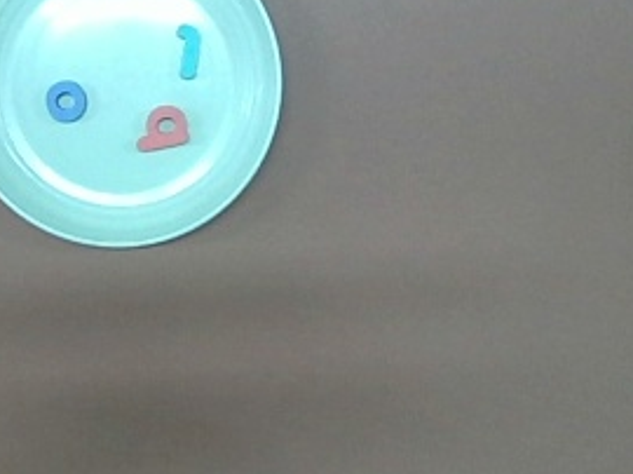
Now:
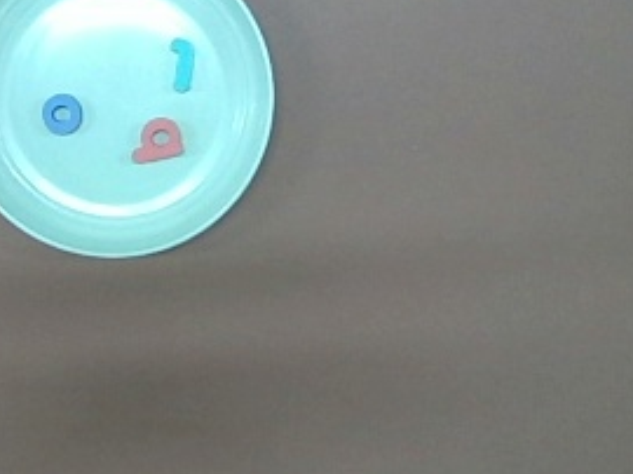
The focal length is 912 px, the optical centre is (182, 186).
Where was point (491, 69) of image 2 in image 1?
[502, 57]
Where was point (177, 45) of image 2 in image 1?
[183, 31]
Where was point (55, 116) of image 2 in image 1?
[58, 103]
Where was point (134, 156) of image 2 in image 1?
[139, 144]
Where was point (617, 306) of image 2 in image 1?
[631, 299]
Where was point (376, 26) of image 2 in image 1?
[385, 13]
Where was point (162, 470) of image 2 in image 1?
[166, 467]
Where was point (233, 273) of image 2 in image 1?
[239, 264]
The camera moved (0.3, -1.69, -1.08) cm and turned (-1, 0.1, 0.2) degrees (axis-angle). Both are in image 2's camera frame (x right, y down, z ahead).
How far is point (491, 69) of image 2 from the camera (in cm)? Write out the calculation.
Same point in image 1: (502, 57)
Lens distortion: small
Corrected for the turn = (502, 57) rotated by (1, -0.1, -0.2) degrees = (501, 40)
Disparity in y = 40 - 69 = -29 px
Pixels from centre = 40 - 186 = -146 px
Depth = (focal length * move down - pixels from centre * move ahead) / disparity = (912 * (-1.69) - (-146) * (-1.08)) / (-29) = (-1541.28 - 157.68) / (-29) = -1698.96 / (-29) = 58.6 cm
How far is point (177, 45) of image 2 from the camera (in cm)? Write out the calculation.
Same point in image 1: (183, 31)
Lens distortion: small
Corrected for the turn = (183, 31) rotated by (1, -0.1, -0.2) degrees = (181, 15)
Disparity in y = 15 - 45 = -30 px
Pixels from centre = 15 - 186 = -171 px
Depth = (focal length * move down - pixels from centre * move ahead) / disparity = (912 * (-1.69) - (-171) * (-1.08)) / (-30) = (-1541.28 - 184.68) / (-30) = -1725.96 / (-30) = 57.5 cm
